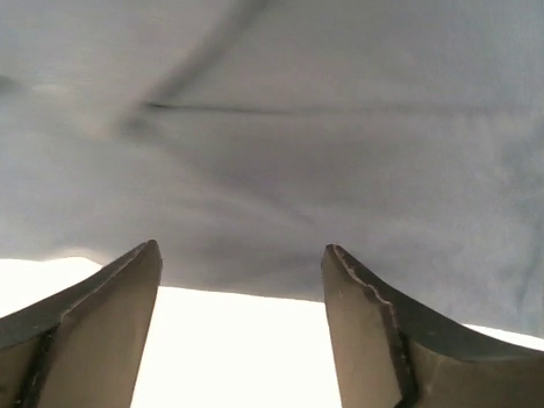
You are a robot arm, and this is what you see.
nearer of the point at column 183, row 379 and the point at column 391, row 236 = The point at column 391, row 236.
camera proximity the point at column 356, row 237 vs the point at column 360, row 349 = The point at column 360, row 349.
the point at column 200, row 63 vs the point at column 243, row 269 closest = The point at column 200, row 63.
